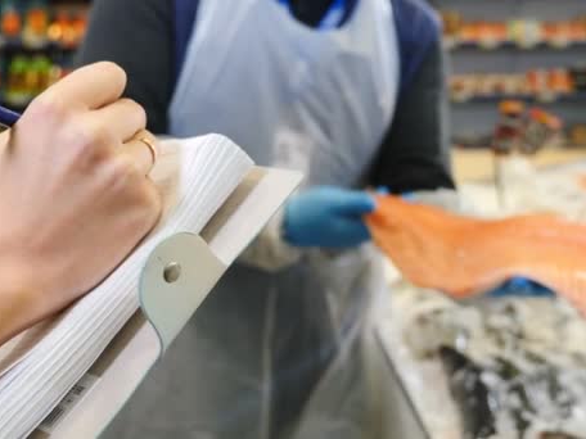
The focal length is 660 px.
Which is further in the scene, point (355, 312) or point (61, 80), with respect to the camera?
point (355, 312)

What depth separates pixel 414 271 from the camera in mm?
648

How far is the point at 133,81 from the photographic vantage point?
0.65 metres

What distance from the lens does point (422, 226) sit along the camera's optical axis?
709 mm

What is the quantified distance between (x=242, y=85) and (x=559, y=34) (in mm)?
3687

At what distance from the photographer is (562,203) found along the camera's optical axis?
4.22ft

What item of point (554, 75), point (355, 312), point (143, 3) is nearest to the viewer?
point (143, 3)

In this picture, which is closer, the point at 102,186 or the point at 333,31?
the point at 102,186

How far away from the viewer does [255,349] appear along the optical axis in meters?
0.82

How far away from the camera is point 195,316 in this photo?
2.29 ft

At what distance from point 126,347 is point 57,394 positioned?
4 cm

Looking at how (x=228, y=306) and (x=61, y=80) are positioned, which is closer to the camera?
(x=61, y=80)

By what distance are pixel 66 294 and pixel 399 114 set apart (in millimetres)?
668

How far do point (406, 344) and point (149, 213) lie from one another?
0.49 m

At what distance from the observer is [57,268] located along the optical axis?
378 millimetres

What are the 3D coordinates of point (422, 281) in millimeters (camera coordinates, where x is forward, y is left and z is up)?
(632, -125, -60)

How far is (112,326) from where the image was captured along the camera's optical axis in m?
0.38

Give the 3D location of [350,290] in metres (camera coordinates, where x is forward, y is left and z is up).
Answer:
(0.90, -0.08, -0.10)

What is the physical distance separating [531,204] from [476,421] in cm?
78

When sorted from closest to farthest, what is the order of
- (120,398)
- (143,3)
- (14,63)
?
(120,398) < (143,3) < (14,63)

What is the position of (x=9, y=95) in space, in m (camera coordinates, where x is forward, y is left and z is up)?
(3.41, 1.44, 0.63)

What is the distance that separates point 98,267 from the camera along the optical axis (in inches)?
15.3

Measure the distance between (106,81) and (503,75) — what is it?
166 inches
